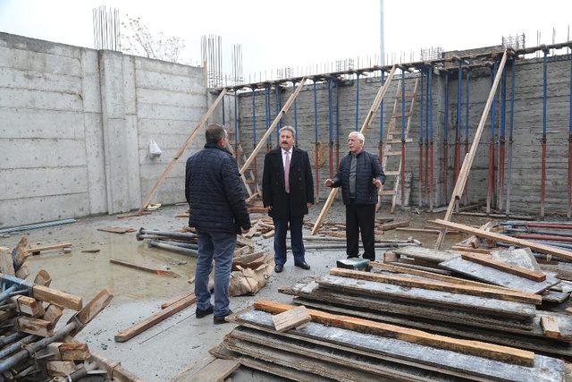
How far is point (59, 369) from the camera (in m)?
2.67
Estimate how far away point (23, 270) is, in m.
3.35
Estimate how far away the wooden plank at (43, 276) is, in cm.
310.2
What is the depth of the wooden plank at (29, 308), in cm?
276.8
